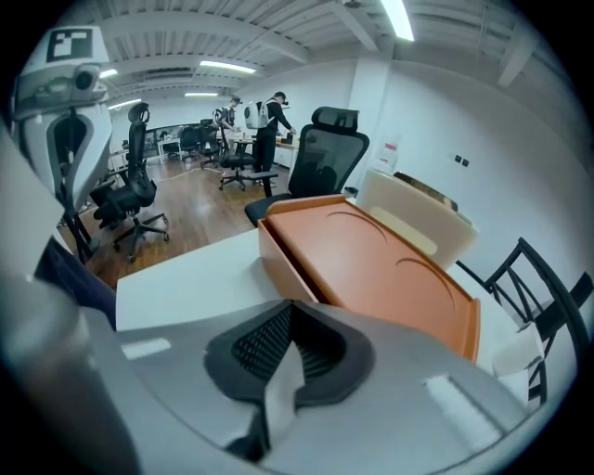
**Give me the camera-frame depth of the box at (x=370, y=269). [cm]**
12 cm

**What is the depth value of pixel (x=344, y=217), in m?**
0.18 m

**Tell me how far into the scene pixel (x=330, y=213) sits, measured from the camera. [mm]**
183 mm

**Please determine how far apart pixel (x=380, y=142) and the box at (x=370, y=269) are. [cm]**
257 cm

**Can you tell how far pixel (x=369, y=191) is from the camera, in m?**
0.23 m

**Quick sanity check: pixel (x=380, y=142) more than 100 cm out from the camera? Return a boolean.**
true

